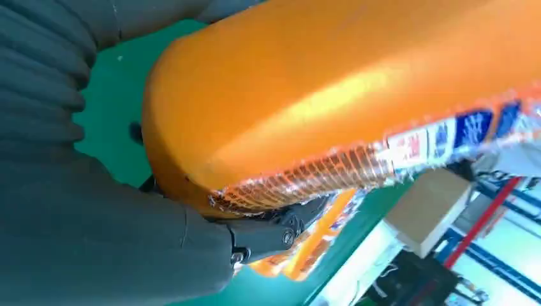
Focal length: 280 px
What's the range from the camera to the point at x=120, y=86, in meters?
~0.198 meters.
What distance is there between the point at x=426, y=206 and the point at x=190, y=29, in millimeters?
~784 millimeters.
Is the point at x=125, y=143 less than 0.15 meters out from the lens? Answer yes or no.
No.
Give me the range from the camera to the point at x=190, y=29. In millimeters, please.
~213 millimeters.
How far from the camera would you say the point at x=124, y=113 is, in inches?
~8.3 inches.
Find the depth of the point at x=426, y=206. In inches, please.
~30.2 inches.
